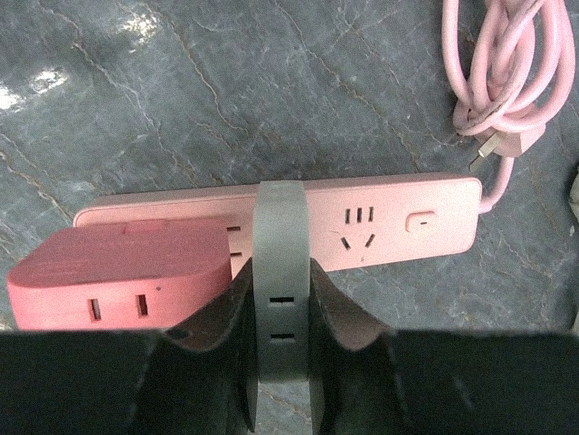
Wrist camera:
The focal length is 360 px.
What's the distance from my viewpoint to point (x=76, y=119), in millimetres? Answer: 156
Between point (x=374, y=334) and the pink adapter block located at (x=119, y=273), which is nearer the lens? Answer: point (x=374, y=334)
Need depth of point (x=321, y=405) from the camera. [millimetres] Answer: 91
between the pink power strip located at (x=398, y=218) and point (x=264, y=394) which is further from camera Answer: point (x=264, y=394)
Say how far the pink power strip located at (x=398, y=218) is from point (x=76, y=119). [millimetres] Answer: 160
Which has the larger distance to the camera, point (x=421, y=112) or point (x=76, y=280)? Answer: point (x=421, y=112)
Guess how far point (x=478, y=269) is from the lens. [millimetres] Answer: 245
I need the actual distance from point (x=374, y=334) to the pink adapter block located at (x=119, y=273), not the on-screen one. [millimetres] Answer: 78
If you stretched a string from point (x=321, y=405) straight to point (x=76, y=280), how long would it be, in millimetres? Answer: 78
